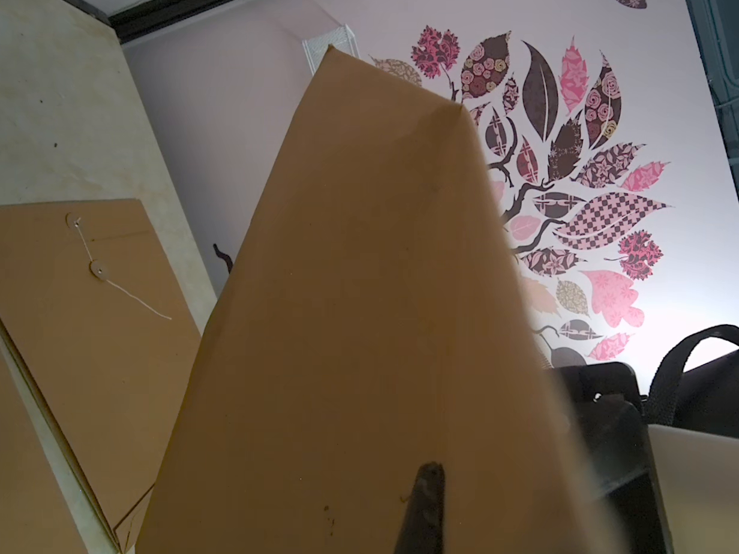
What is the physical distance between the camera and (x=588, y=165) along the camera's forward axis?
2.173 feet

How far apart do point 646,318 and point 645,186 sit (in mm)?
231

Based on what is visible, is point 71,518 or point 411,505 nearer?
point 411,505

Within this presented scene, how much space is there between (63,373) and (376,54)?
0.606 meters

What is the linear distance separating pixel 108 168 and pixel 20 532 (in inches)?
15.77

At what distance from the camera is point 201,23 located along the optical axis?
750mm

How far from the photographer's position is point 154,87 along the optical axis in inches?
30.75

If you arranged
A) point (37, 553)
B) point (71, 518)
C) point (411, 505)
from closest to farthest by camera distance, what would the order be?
1. point (411, 505)
2. point (37, 553)
3. point (71, 518)

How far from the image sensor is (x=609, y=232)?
26.40 inches

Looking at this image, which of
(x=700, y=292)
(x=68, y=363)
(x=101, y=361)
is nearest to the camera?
(x=68, y=363)

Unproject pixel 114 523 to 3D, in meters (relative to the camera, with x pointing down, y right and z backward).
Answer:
(0.226, -0.242, -0.457)

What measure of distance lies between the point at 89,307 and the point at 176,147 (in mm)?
379

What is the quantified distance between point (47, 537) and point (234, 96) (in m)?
0.619

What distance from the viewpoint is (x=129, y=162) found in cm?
64.8

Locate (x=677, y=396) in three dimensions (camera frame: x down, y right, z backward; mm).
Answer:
(59, 160, -186)

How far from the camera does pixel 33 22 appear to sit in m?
0.568

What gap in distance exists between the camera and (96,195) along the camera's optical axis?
571 millimetres

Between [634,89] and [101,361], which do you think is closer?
[101,361]

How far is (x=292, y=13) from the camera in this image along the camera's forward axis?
28.31 inches

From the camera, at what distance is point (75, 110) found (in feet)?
1.922

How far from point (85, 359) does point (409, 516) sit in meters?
0.505

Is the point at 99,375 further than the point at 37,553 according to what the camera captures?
Yes

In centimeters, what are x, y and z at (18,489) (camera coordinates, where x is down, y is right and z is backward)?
(16.2, -27.9, -39.5)
